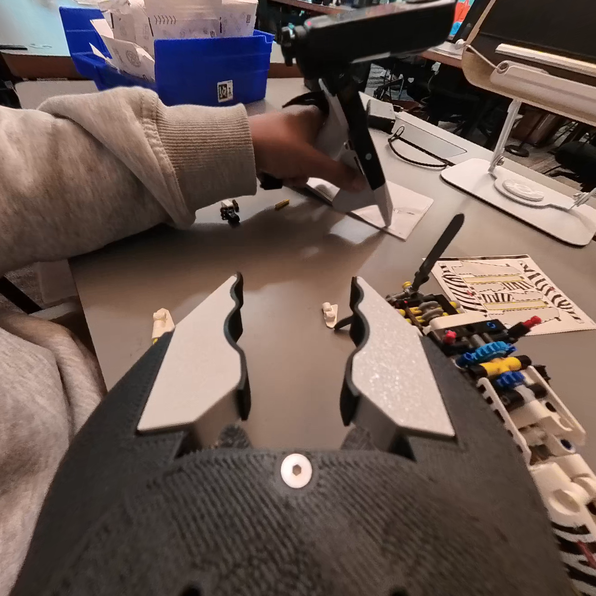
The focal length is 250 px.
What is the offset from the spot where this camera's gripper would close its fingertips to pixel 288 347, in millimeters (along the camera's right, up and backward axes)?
(-7, -53, -41)

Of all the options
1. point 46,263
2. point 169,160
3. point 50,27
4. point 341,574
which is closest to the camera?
point 341,574

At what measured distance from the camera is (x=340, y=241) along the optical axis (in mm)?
284

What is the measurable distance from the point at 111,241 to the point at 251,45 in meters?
0.484

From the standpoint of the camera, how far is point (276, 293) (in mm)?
225

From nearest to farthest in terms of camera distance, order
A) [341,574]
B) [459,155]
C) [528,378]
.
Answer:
1. [341,574]
2. [528,378]
3. [459,155]

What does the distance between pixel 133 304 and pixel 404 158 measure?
1.567 ft

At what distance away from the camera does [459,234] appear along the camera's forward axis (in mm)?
322

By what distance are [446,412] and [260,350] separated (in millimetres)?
142

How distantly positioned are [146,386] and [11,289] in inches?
30.45

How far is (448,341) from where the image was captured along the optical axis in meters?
0.134

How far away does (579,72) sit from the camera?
0.271 meters

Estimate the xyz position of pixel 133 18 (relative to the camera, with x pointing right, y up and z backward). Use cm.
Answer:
(-23.7, 40.1, -35.9)

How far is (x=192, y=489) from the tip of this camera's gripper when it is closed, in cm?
11.9

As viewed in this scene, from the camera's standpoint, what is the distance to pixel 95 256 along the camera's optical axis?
22.5 centimetres

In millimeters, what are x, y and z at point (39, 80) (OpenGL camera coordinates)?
(-490, 413, -475)

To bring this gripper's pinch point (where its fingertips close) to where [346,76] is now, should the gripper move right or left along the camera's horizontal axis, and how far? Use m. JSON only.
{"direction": "right", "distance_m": 0.040}

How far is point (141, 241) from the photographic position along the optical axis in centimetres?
24.3

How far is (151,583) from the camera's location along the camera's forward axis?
37 millimetres

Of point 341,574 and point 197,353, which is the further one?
point 197,353

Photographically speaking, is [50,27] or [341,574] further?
[50,27]

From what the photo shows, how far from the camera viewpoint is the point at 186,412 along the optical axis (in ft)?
0.211

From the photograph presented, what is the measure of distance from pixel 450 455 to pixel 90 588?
0.224 feet

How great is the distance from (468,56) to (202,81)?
401mm

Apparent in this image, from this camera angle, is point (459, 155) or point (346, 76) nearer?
point (346, 76)

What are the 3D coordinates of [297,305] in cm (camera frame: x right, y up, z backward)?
(0.0, -0.7, -22.0)

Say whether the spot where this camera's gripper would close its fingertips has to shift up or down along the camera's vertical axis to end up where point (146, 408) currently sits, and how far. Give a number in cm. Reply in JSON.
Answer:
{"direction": "down", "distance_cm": 4.3}
